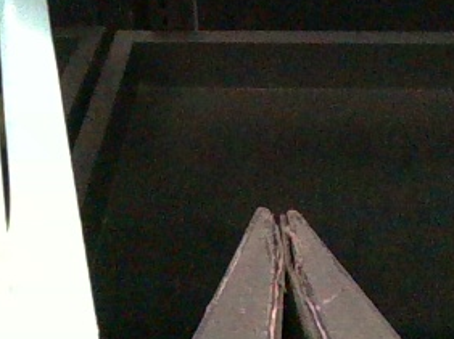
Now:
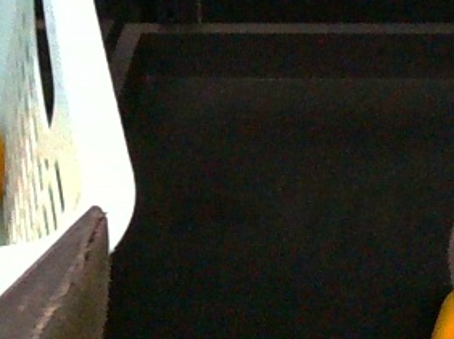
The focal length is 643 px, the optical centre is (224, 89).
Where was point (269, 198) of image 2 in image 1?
hidden
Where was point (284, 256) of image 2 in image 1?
hidden
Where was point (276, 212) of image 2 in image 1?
hidden
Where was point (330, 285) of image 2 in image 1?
hidden
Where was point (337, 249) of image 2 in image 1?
hidden
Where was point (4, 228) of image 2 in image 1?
out of view
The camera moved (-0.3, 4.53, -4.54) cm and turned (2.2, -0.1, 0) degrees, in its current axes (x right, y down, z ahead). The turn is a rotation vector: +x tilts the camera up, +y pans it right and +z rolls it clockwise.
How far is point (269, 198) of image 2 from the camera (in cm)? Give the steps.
Match in image 1: hidden, so can't triangulate
Estimated depth ≈ 67.1 cm
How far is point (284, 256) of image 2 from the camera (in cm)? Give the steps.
Match in image 1: hidden, so can't triangulate
Estimated depth ≈ 60.6 cm
